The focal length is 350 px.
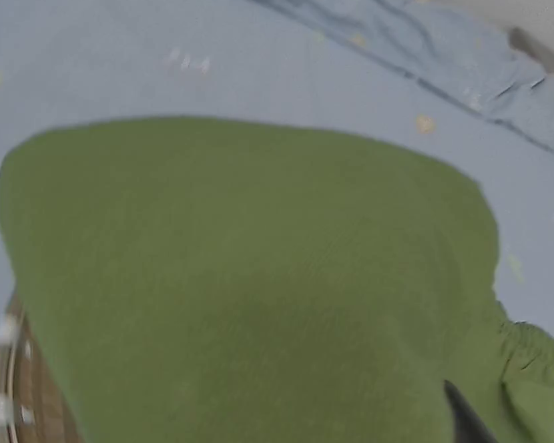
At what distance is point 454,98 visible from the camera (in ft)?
1.73

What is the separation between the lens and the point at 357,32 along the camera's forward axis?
20.16 inches

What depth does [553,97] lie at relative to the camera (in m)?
0.62

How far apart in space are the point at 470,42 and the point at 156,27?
595mm

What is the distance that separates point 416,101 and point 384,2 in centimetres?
20.1

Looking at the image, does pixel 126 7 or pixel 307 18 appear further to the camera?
pixel 307 18

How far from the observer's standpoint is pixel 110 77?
0.34 metres

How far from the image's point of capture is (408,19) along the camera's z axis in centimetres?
51.9

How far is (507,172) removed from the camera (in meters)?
0.47

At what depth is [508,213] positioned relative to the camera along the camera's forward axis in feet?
1.36

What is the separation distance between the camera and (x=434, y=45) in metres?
0.52

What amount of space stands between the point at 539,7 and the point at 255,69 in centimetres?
157.7

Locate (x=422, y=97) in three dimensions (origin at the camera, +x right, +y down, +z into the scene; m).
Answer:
(0.222, -0.202, 0.497)

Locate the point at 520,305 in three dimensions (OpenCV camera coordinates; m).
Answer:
(0.272, 0.105, 0.328)

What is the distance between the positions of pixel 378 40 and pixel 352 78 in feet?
0.41

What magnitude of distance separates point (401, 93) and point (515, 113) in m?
0.29

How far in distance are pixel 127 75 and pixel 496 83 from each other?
0.62 m

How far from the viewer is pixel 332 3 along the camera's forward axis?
1.652 ft

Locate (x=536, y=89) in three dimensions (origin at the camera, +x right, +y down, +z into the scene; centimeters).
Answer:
(57.6, -31.3, 60.6)
